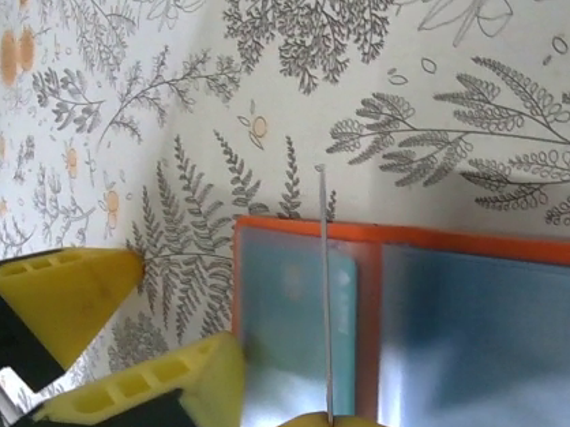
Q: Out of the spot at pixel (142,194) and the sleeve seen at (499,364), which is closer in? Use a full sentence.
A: Between the spot at pixel (142,194) and the sleeve seen at (499,364), the lens is nearest to the sleeve seen at (499,364).
